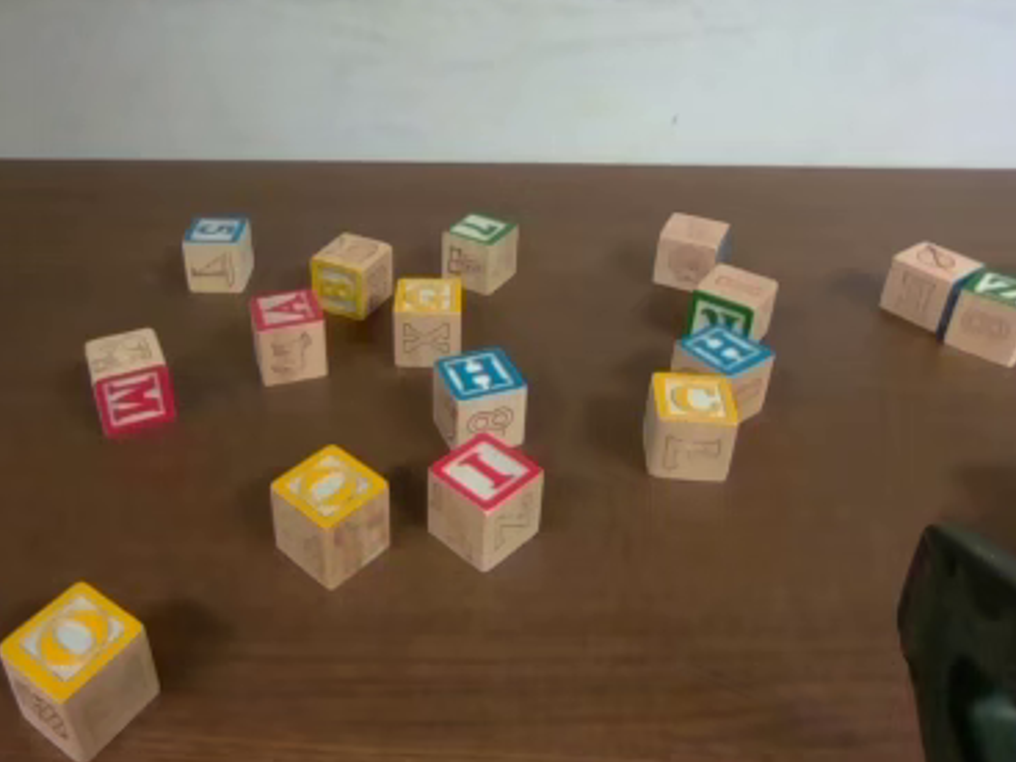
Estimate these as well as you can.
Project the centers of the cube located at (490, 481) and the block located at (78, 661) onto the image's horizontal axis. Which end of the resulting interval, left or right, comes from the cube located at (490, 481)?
right
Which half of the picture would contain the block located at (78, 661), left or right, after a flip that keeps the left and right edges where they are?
left
